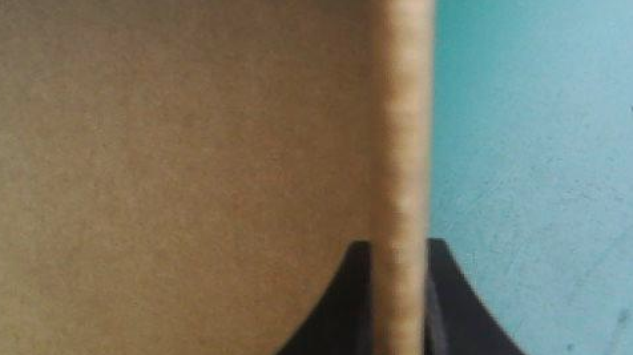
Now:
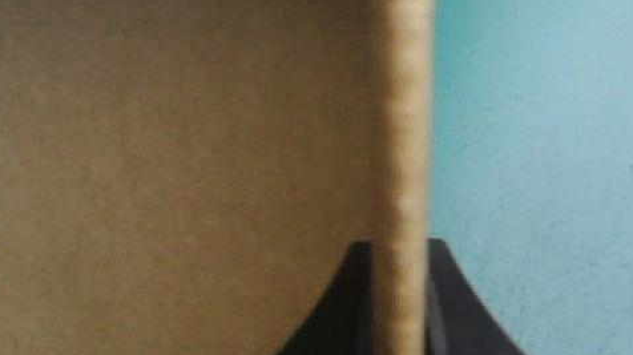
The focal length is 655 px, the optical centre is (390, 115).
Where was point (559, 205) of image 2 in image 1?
[558, 141]
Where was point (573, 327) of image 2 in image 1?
[563, 253]
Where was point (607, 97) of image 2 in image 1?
[614, 41]
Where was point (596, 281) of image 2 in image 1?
[589, 212]
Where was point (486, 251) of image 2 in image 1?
[485, 182]
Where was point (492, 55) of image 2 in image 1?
out of view
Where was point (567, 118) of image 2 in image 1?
[573, 61]
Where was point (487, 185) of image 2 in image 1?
[491, 122]
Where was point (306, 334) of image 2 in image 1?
on the gripper
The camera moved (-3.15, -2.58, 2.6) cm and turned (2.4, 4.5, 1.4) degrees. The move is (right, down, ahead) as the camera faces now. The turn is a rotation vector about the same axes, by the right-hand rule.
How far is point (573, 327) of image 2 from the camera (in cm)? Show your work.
In image 1: (563, 253)
Lens distortion: small
With the camera's turn undone = (563, 253) rotated by (-2.4, -4.5, -1.4) degrees = (514, 276)
Disparity in x = 514 - 573 = -59 px
Pixels from centre = 514 - 390 = 124 px
Depth = (focal length · move right - pixels from centre · move ahead) / disparity = (655 · (-3.15) - 124 · 2.6) / (-59) = (-2063.25 - 322.4) / (-59) = -2385.65 / (-59) = 40.4 cm
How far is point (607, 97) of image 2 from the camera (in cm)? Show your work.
In image 1: (614, 41)
Lens distortion: small
With the camera's turn undone = (614, 41) rotated by (-2.4, -4.5, -1.4) degrees = (556, 65)
Disparity in x = 556 - 607 = -51 px
Pixels from centre = 556 - 390 = 166 px
Depth = (focal length · move right - pixels from centre · move ahead) / disparity = (655 · (-3.15) - 166 · 2.6) / (-51) = (-2063.25 - 431.6) / (-51) = -2494.85 / (-51) = 48.9 cm
